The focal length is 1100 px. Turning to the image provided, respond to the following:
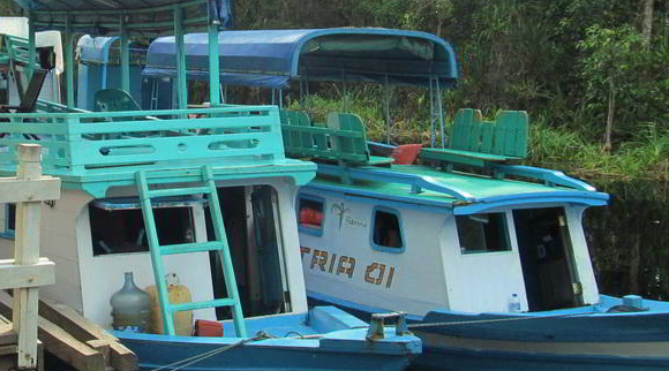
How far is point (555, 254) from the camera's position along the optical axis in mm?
10548

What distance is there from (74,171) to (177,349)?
1608 millimetres

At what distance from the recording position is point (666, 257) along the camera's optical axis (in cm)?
1758

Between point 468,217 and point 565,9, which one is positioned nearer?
point 468,217

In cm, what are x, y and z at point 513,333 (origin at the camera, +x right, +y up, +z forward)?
(150, -124, 925)

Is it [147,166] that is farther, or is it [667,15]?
[667,15]

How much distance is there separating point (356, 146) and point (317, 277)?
141 centimetres

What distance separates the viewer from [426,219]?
999 cm

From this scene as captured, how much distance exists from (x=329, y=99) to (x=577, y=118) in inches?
275

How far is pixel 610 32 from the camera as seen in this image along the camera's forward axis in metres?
26.7

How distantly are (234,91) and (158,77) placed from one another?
51.5 feet

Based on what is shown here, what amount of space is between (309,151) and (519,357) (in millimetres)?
3512

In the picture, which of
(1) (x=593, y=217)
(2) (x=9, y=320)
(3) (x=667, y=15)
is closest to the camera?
(2) (x=9, y=320)

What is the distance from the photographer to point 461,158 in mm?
11843

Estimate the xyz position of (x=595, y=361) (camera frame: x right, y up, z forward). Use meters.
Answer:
(2.13, -1.44, 9.06)

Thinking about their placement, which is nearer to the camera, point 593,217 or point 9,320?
point 9,320

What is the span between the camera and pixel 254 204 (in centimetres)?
983

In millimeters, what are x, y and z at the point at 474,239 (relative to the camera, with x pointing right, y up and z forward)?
(1292, -495, 10205)

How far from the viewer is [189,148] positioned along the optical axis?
8871 mm

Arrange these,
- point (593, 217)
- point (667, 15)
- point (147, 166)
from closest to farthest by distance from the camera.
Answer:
point (147, 166)
point (593, 217)
point (667, 15)

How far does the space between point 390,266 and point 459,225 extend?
2.55ft

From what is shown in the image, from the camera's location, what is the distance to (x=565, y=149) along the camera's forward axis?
26.9 metres

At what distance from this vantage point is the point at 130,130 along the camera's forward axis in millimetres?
8496
